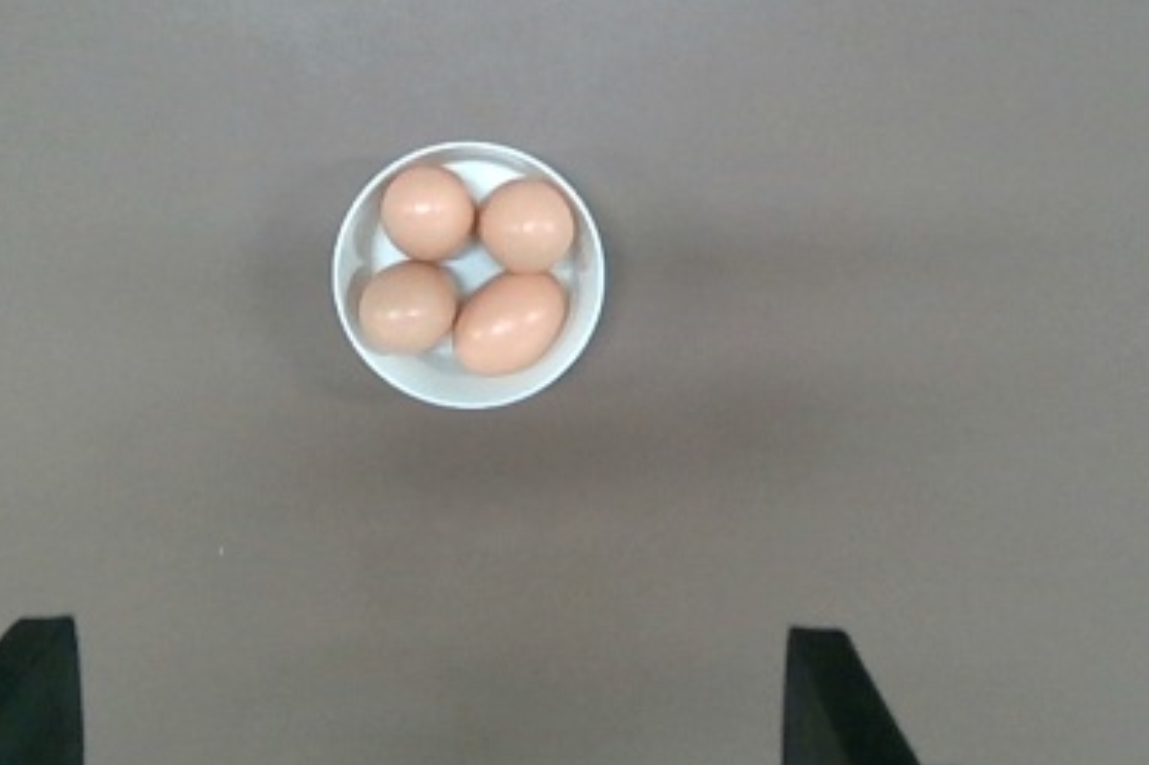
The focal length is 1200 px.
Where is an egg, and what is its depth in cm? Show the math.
Position in the image: (509, 320)
Opposite edges: (456, 323), (562, 323)
Apparent span = 562 - 456 = 106 px
True span ≈ 4.7 cm
Depth = focal length · true span / apparent span = 1200 · 4.7 / 106 = 53.2 cm
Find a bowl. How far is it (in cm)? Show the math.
Position in the image: (435, 379)
Opposite edges: (336, 275), (602, 275)
Apparent span = 602 - 336 = 266 px
True span ≈ 12.0 cm
Depth = focal length · true span / apparent span = 1200 · 12.0 / 266 = 54.1 cm
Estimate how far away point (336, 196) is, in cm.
56.6
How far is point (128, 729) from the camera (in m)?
0.605
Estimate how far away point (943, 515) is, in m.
0.590
